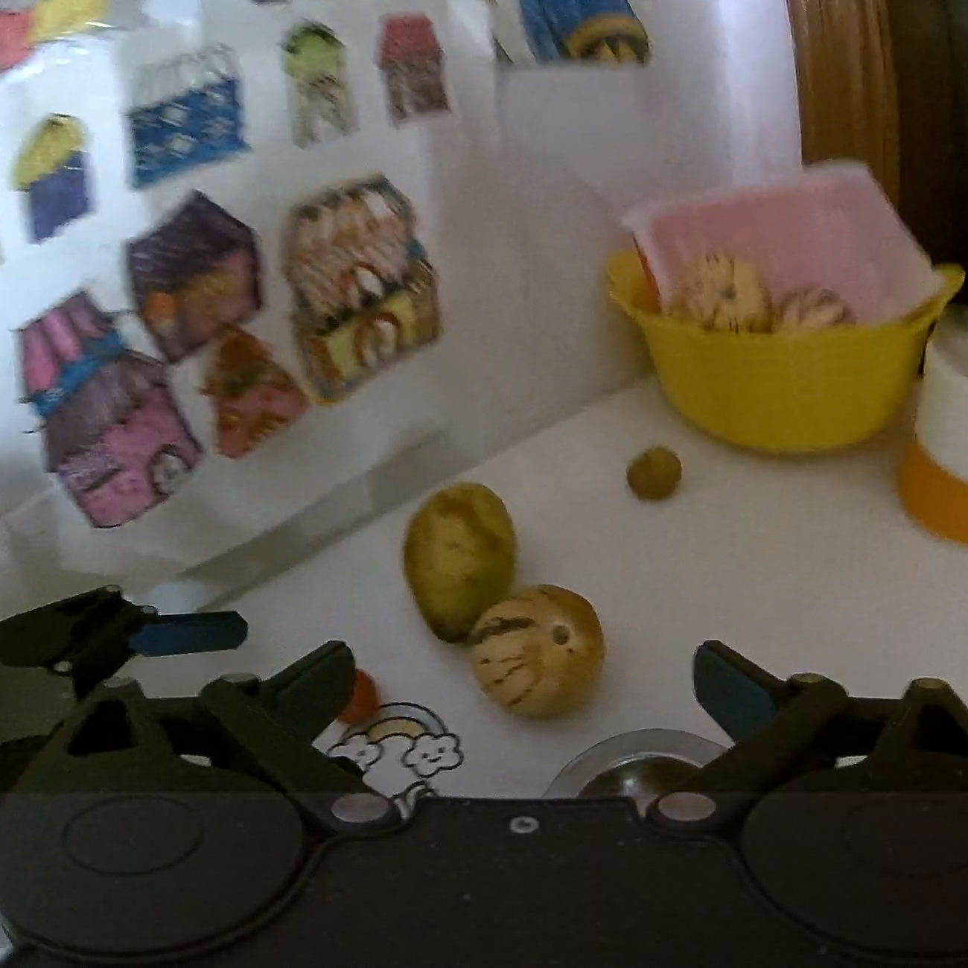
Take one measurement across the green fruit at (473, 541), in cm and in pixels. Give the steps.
Physical span ≈ 5.7 cm
Opposite edges: (415, 602), (506, 507)
Apparent span = sqrt((506 - 415)^2 + (602 - 507)^2) = 132 px
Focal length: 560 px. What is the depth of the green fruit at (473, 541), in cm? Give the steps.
Depth = focal length * physical span / apparent span = 560 * 5.7 / 132 = 24.2 cm
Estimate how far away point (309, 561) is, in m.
0.299
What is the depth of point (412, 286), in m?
0.265
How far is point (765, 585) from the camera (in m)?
0.240
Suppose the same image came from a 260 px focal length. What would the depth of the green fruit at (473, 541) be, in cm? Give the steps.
Depth = focal length * physical span / apparent span = 260 * 5.7 / 132 = 11.2 cm
